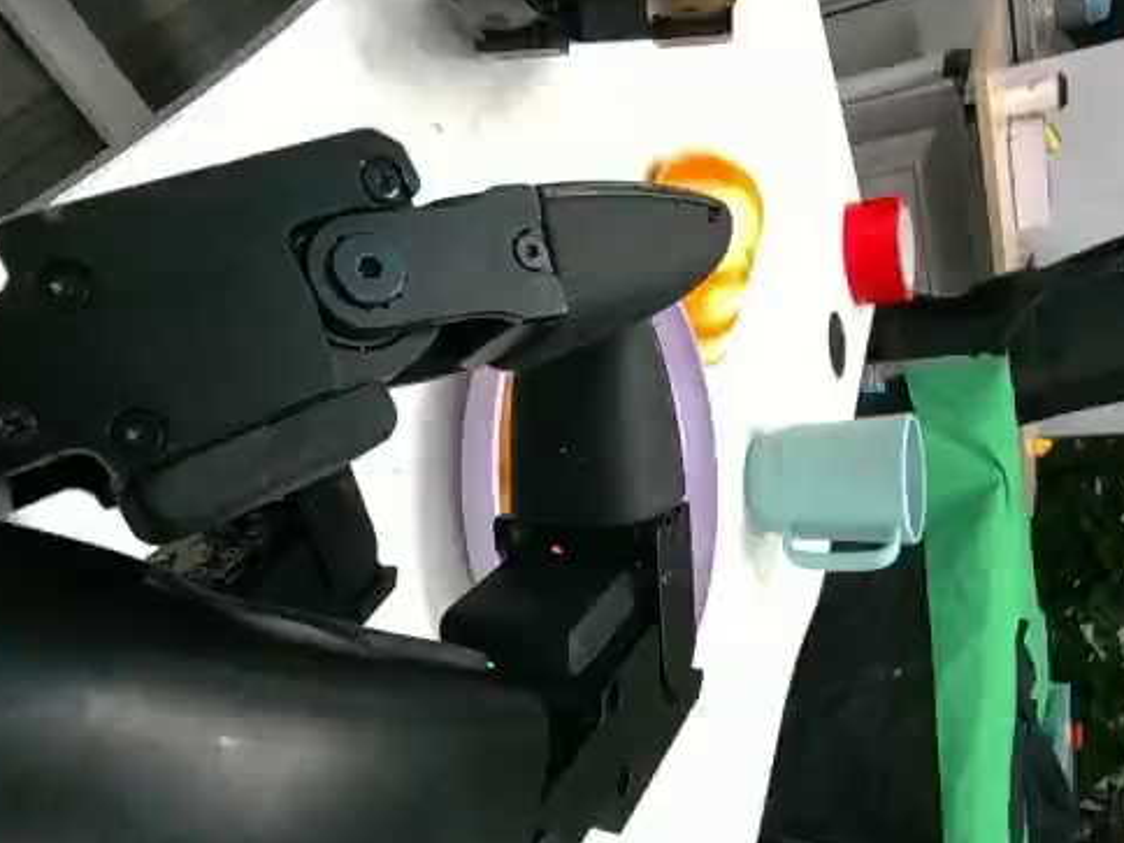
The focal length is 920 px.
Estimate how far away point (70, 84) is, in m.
0.84
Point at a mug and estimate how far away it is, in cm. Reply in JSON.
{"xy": [846, 481], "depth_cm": 53.0}
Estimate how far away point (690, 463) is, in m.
0.43
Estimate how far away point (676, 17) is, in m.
0.29
